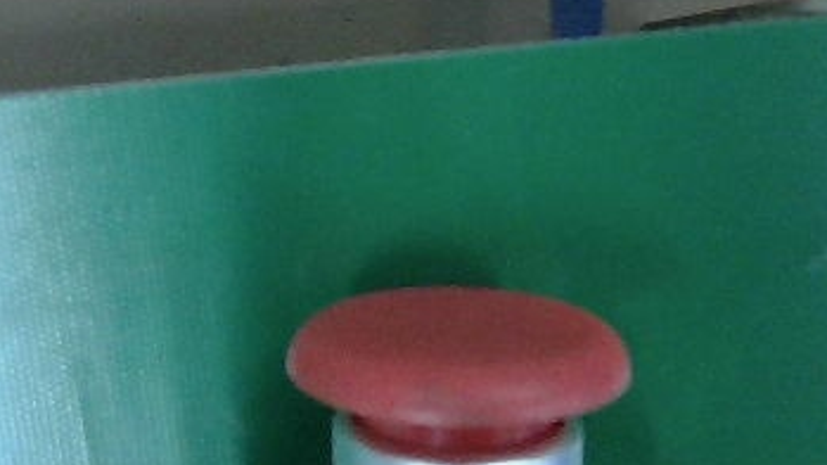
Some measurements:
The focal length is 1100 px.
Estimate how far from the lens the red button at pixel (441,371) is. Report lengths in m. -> 0.125 meters.
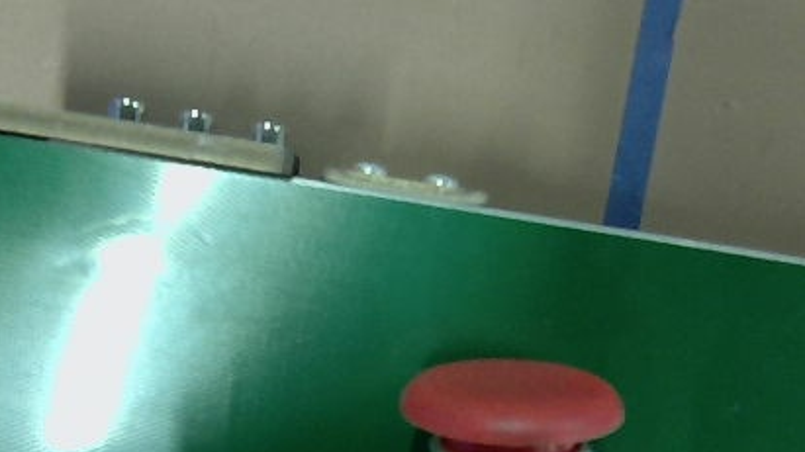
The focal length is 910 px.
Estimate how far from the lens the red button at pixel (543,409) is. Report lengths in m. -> 0.169 meters.
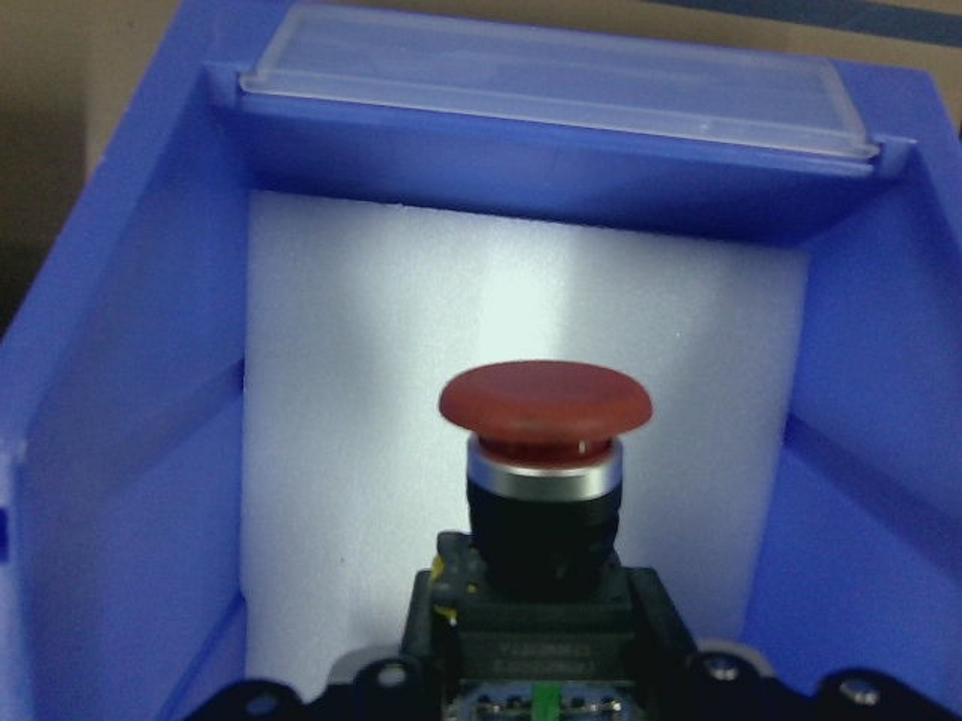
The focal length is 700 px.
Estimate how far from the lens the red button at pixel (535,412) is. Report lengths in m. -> 0.129 meters.
